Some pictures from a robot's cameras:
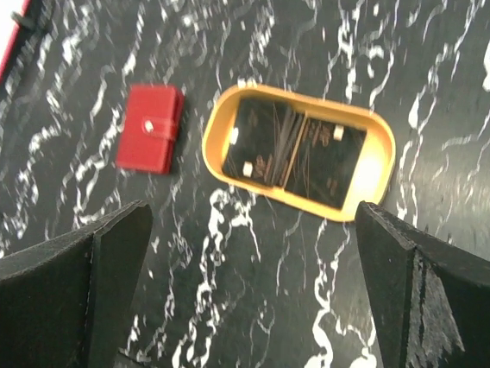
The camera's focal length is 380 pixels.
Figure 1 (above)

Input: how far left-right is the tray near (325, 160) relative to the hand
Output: right 6.6 centimetres
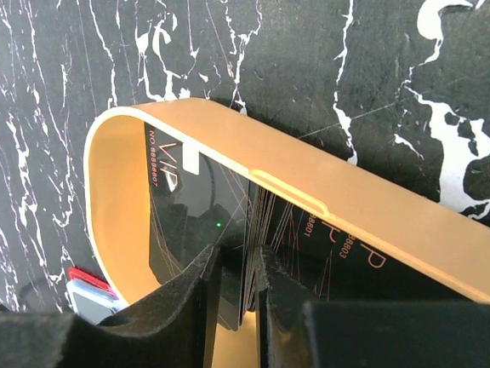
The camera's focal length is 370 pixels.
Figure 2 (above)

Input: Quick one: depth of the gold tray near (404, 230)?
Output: about 9.4 centimetres
